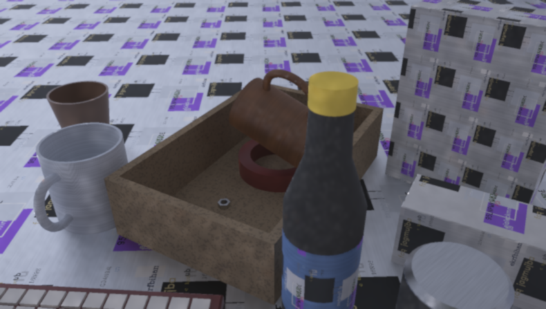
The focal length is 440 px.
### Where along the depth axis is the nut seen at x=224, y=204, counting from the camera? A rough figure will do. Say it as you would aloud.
Twenty-one inches.

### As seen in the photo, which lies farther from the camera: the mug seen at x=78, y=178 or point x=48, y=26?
Point x=48, y=26.

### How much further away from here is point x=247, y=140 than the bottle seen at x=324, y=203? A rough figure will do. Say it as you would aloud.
Fifteen inches.

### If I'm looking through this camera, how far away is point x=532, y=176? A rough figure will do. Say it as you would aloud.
Eighteen inches.

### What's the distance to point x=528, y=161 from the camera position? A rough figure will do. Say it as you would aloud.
Eighteen inches.

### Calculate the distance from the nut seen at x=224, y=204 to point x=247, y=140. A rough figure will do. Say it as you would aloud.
Six inches.

